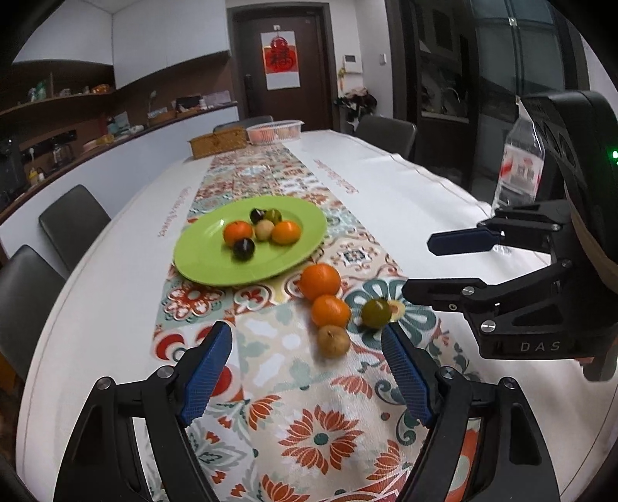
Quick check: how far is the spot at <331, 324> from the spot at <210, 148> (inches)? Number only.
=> 39.8
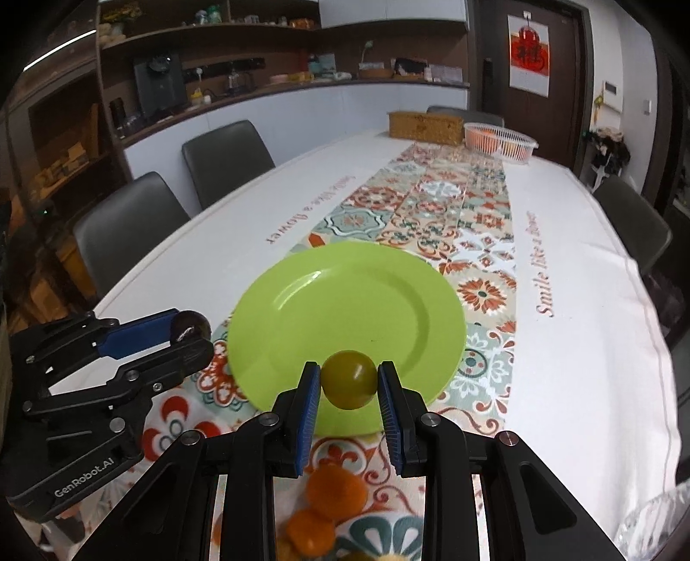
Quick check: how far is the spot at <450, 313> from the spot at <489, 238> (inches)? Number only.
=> 7.5
